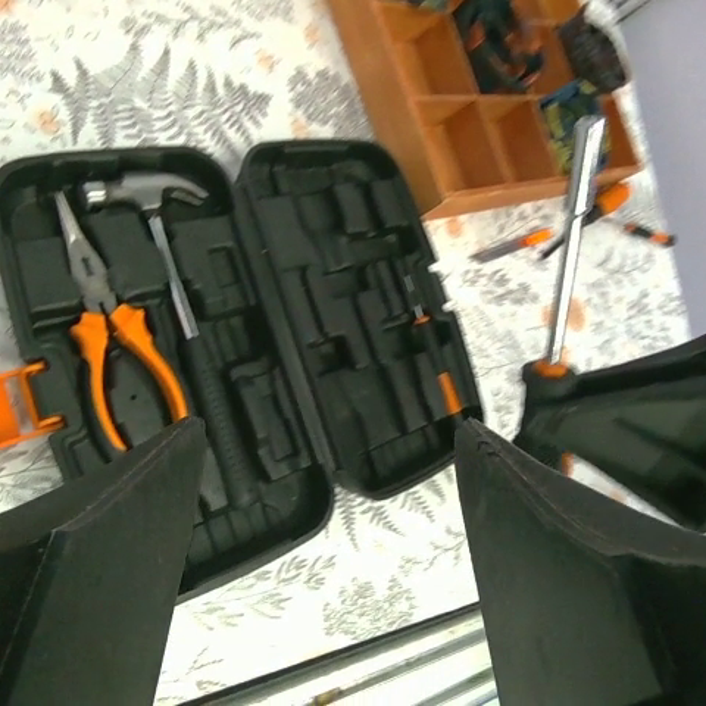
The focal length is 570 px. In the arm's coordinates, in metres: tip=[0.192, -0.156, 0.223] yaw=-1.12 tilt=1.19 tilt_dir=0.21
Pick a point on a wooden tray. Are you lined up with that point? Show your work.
Wooden tray: at (471, 150)
Spot straight below the gripper: (132, 471)
Gap right in the picture ≈ 0.265 m
Gap up in the picture ≈ 0.295 m
Picture right, in the arm's axes = (cos(yaw), sin(yaw)) = (cos(-1.12), sin(-1.12)) = (0.436, -0.900)
Picture up, in the arm's axes = (-sin(yaw), cos(yaw)) = (0.900, 0.436)
Move = gap right × picture right + gap up × picture up = 0.265 × (0.436, -0.900) + 0.295 × (0.900, 0.436) = (0.381, -0.110) m
New position = tip + move = (0.192, -0.156) + (0.381, -0.110) = (0.573, -0.266) m
Distance to move = √(0.381² + (-0.110)²) = 0.397 m
Lined up (within 0.02 m)? 0.397 ≥ 0.02, so no
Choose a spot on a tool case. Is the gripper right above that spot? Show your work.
Tool case: at (297, 256)
Spot straight below the gripper: (132, 471)
Gap right in the picture ≈ 0.093 m
Gap up in the picture ≈ 0.149 m
Picture right, in the arm's axes = (cos(yaw), sin(yaw)) = (cos(-1.12), sin(-1.12)) = (0.436, -0.900)
Picture up, in the arm's axes = (-sin(yaw), cos(yaw)) = (0.900, 0.436)
Move = gap right × picture right + gap up × picture up = 0.093 × (0.436, -0.900) + 0.149 × (0.900, 0.436) = (0.175, -0.019) m
New position = tip + move = (0.192, -0.156) + (0.175, -0.019) = (0.367, -0.175) m
Distance to move = √(0.175² + (-0.019)²) = 0.176 m
Lined up (within 0.02 m)? 0.176 ≥ 0.02, so no
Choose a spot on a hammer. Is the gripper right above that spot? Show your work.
Hammer: at (143, 190)
Spot straight below the gripper: (132, 471)
Gap right in the picture ≈ -0.016 m
Gap up in the picture ≈ 0.163 m
Picture right, in the arm's axes = (cos(yaw), sin(yaw)) = (cos(-1.12), sin(-1.12)) = (0.436, -0.900)
Picture up, in the arm's axes = (-sin(yaw), cos(yaw)) = (0.900, 0.436)
Move = gap right × picture right + gap up × picture up = -0.016 × (0.436, -0.900) + 0.163 × (0.900, 0.436) = (0.140, 0.085) m
New position = tip + move = (0.192, -0.156) + (0.140, 0.085) = (0.332, -0.071) m
Distance to move = √(0.140² + 0.085²) = 0.164 m
Lined up (within 0.02 m)? 0.164 ≥ 0.02, so no
